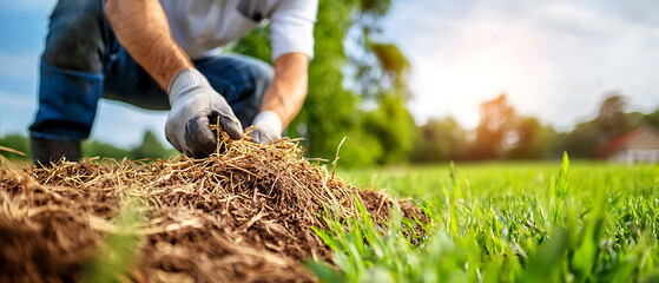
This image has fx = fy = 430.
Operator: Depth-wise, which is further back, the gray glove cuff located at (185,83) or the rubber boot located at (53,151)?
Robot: The rubber boot
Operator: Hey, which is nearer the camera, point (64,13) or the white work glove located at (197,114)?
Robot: The white work glove located at (197,114)
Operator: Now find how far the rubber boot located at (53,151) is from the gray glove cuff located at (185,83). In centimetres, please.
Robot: ~46 cm
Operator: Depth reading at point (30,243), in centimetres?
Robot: ~41 cm
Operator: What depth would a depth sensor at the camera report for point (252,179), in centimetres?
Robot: ~66 cm
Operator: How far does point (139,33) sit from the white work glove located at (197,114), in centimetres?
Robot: ~31 cm
